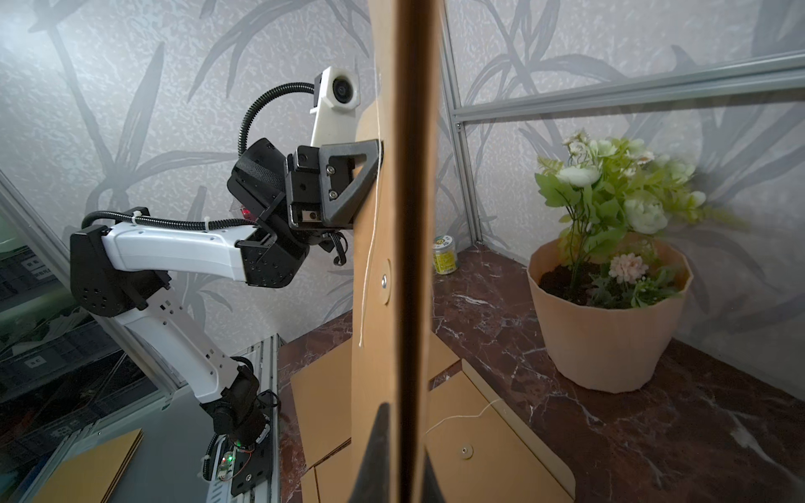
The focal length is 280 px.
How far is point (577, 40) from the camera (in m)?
0.490
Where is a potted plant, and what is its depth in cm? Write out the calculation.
Position in the image: (610, 280)
Endpoints: (577, 383), (633, 140)
Size in the image = √((633 − 577)² + (383 − 140)²) = 249 px
True size ≈ 35.3 cm
Distance from the camera = focal length × true size / size in the image = 280 × 35.3 / 249 = 39.7 cm
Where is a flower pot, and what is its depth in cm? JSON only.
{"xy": [605, 346], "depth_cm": 39.2}
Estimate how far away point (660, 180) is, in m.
0.339
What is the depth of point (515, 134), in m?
0.692
